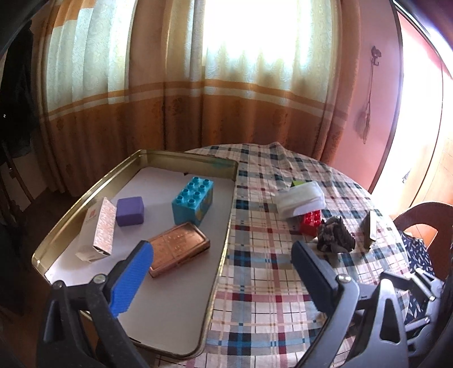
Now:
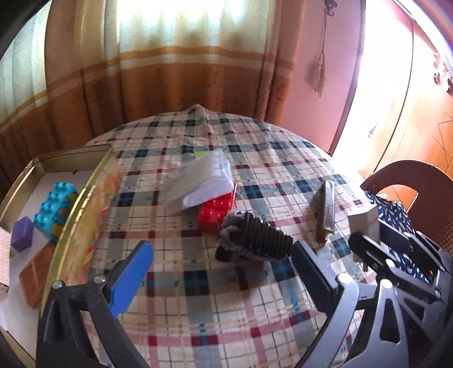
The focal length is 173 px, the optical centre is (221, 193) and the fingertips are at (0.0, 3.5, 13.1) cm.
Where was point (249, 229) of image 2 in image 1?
[342, 226]
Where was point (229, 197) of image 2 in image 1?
[318, 213]
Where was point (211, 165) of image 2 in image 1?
[314, 190]
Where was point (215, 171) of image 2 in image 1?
[318, 194]
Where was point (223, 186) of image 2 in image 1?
[321, 204]
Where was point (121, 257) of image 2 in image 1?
[249, 243]
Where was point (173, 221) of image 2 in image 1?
[283, 224]
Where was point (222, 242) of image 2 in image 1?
[326, 234]
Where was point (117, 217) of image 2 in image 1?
[238, 216]
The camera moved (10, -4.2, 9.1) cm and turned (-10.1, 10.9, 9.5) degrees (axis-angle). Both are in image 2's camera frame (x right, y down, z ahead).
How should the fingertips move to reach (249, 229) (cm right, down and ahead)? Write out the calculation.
Match in image 1: (342, 226)
Lens distortion: noticeable, but triangulation still works here
Corrected for the turn = (342, 226) rotated by (10.1, -10.9, -9.5) degrees = (299, 178)
Shift in y = 178 - 229 = -51 px
Pixels from centre = 178 - 193 = -15 px
Depth = (focal length · move down - pixels from centre · move ahead) / shift = (173 · (-4.2) - (-15) · 9.1) / (-51) = (-726.6 - (-136.5)) / (-51) = -590.1 / (-51) = 11.6 cm
Right of the camera = (x - centre x) · depth / focal length = (249 - 221) · 11.6 / 173 = 1.9 cm
Down from the camera = (y - centre y) · depth / focal length = (229 - 193) · 11.6 / 173 = 2.4 cm
From the fingertips = (right, down, depth) - fingertips = (1.9, 2.4, 11.6) - (0.0, 3.5, 13.1) = (1.9, -1.1, -1.5) cm
Would the fingertips close on that exact spot? maybe
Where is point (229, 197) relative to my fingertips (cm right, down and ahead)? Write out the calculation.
Match in image 1: (318, 213)
Lens distortion: too large to triangulate
Estimated depth ≈ 18.5 cm
Right of the camera = (x - centre x) · depth / focal length = (229 - 221) · 18.5 / 173 = 0.9 cm
Down from the camera = (y - centre y) · depth / focal length = (197 - 193) · 18.5 / 173 = 0.4 cm
From the fingertips = (right, down, depth) - fingertips = (0.9, 0.4, 18.5) - (0.0, 3.5, 13.1) = (0.9, -3.1, 5.4) cm
Would the fingertips close on that exact spot? no
